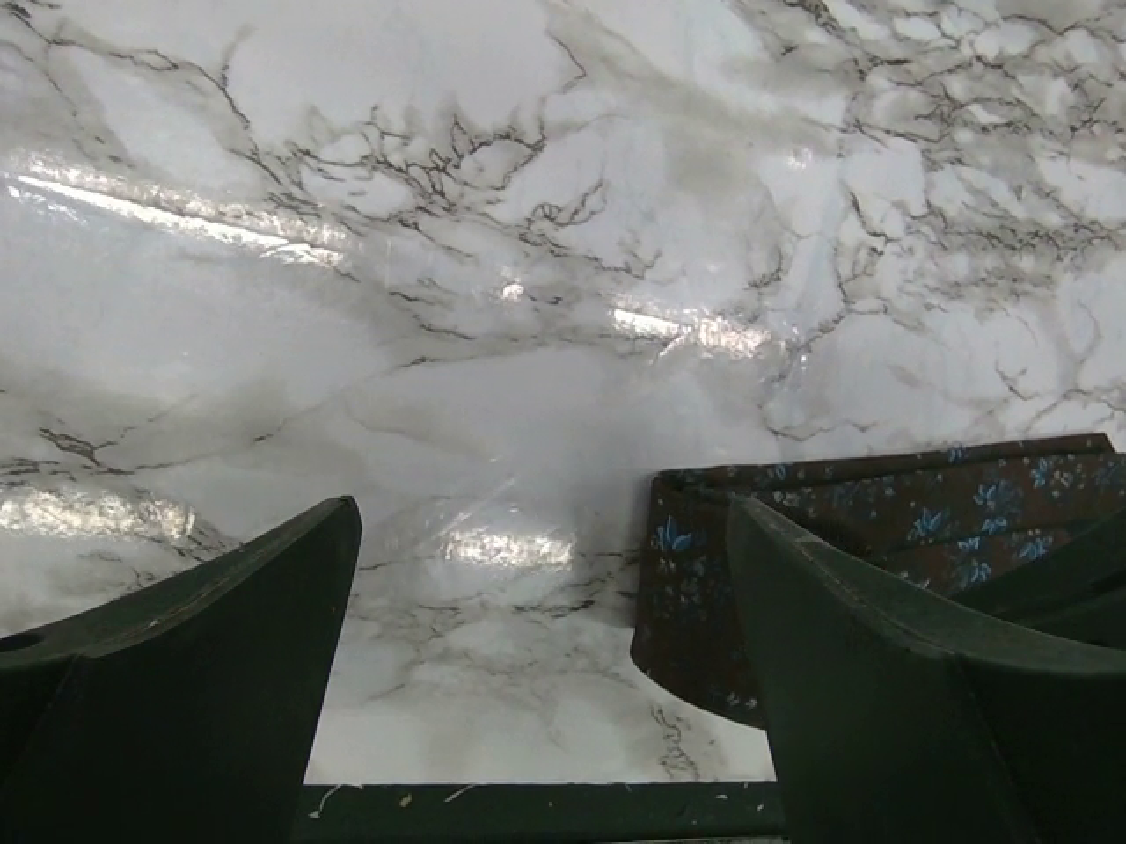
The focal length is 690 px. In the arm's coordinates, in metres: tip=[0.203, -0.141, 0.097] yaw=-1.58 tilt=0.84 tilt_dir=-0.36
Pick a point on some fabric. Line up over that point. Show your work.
Fabric: pixel (956, 517)
Spot straight below the gripper: (455, 462)
Gap right in the image ≈ 0.216 m
Gap up in the image ≈ -0.035 m
Image right, in the arm's axes = (cos(yaw), sin(yaw)) = (cos(-1.58), sin(-1.58)) = (-0.009, -1.000)
Image up, in the arm's axes = (-sin(yaw), cos(yaw)) = (1.000, -0.009)
Move = gap right × image right + gap up × image up = 0.216 × (-0.009, -1.000) + (-0.035) × (1.000, -0.009) = (-0.037, -0.216) m
Target = tip + move = (0.203, -0.141) + (-0.037, -0.216) = (0.166, -0.357) m
Distance to move = √((-0.037)² + (-0.216)²) = 0.219 m
Already lined up (within 0.02 m)? 0.219 ≥ 0.02, so no
